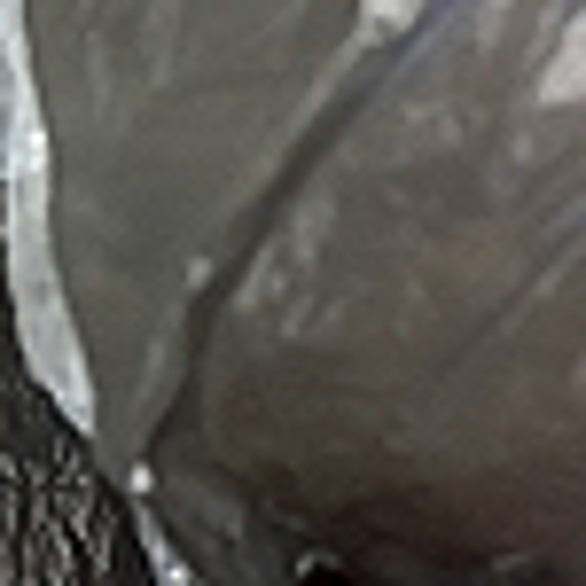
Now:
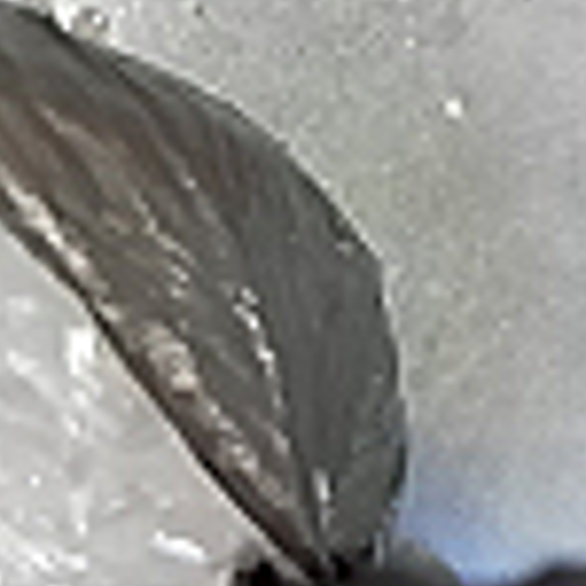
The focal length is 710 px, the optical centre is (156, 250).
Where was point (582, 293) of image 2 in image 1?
out of view
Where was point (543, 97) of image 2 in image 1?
out of view
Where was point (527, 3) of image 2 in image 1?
out of view
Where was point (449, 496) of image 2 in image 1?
out of view
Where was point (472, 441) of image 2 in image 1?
out of view
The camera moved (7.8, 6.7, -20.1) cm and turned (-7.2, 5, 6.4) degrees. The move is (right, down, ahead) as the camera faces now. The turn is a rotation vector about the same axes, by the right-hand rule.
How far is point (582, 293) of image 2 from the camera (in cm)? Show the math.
Same point in image 1: out of view, so can't triangulate
Depth ≈ 81.3 cm
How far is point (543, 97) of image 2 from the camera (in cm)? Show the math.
Same point in image 1: out of view, so can't triangulate
Depth ≈ 77.2 cm
